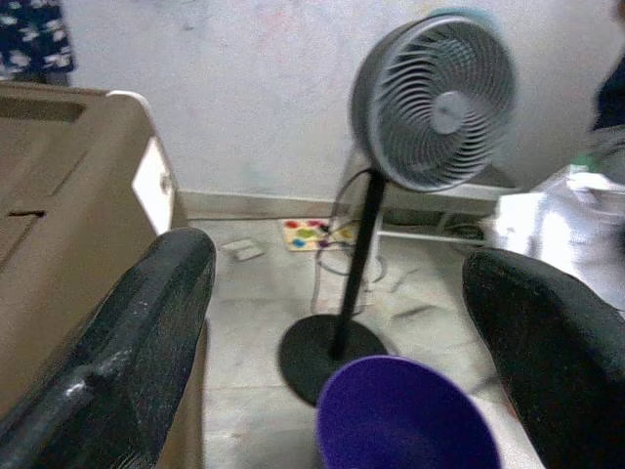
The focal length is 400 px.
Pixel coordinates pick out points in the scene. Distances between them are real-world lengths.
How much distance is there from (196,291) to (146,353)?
2.4 cm

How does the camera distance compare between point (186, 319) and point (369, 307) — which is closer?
point (186, 319)

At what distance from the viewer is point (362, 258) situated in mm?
832

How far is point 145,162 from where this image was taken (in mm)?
306

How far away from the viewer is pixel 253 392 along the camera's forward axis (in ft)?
2.962

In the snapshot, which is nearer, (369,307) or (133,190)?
(133,190)

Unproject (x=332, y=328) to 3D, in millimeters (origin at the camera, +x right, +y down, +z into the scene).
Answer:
(47, 253, 1060)

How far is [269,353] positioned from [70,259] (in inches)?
34.25

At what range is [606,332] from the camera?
0.061m

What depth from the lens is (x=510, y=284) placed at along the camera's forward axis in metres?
0.082

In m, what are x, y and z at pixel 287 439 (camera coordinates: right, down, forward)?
(-0.058, 0.433, 0.835)

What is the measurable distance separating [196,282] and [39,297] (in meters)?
0.102

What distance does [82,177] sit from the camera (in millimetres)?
215

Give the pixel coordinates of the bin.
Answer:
(405, 414)

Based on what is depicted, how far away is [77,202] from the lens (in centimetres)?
19.6

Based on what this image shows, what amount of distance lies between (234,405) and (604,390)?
91.6 centimetres

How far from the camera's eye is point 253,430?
2.749 ft

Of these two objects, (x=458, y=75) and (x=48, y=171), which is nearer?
(x=48, y=171)
